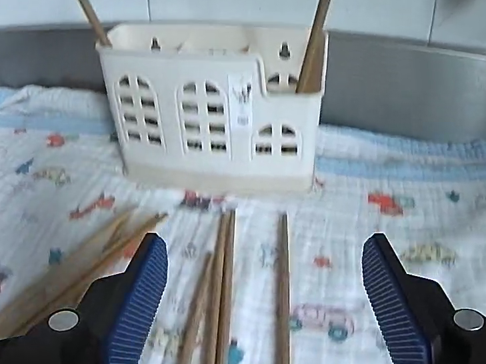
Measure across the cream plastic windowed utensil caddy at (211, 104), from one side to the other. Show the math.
Physical span: about 15.5 cm
Opposite edges: (210, 192), (212, 25)
Span in the image = sqrt((212 - 210)^2 + (192 - 25)^2) = 167 px
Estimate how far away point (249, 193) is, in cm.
38.2
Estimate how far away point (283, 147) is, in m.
0.354
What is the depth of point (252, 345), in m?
0.254
